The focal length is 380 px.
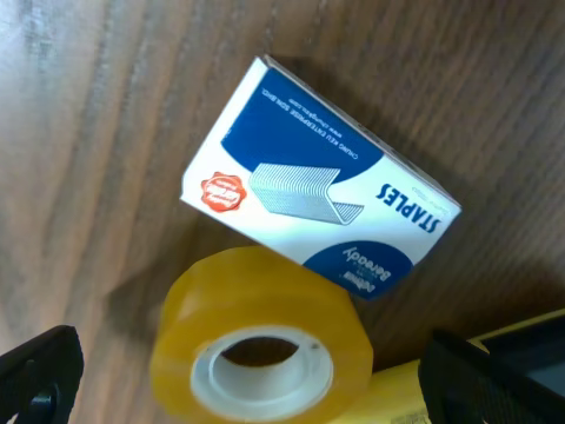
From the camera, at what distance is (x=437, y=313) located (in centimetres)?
11.7

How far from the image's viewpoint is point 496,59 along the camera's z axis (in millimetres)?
83

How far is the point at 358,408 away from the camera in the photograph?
4.49 inches

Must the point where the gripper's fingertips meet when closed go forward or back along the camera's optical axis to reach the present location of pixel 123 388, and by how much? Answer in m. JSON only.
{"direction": "forward", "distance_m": 0.022}

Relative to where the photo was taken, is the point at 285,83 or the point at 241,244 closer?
the point at 285,83

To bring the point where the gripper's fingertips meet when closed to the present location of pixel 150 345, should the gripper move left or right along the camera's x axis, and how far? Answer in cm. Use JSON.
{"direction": "left", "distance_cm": 2.9}

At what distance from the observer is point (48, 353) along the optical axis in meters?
0.078

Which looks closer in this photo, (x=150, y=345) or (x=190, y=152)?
(x=190, y=152)

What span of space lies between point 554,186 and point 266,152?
0.251 ft

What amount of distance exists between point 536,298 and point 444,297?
29 mm

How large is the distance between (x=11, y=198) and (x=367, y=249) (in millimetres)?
82

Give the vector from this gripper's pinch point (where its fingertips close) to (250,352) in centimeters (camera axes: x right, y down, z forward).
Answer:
(0.0, 0.8, 1.9)

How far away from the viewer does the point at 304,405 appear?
102mm

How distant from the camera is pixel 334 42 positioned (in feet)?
0.253

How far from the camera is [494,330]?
0.405ft

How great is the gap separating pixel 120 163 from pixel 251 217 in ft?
0.106

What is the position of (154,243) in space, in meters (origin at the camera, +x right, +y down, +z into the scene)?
(-0.032, 0.008, 0.093)

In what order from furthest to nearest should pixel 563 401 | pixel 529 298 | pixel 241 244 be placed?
pixel 529 298 > pixel 241 244 > pixel 563 401

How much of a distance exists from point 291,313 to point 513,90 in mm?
69

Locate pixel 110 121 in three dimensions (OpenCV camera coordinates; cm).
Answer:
(-3.7, -1.9, 7.8)

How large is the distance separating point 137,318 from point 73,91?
0.062 meters

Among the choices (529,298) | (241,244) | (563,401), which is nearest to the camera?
(563,401)

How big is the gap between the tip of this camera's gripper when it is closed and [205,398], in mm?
17

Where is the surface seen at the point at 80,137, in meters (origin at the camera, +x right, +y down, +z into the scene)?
(-0.043, -0.016, 0.078)

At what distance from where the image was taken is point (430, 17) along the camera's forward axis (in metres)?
0.077

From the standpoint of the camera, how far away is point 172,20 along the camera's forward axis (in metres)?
0.071

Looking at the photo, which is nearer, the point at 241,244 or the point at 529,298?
the point at 241,244
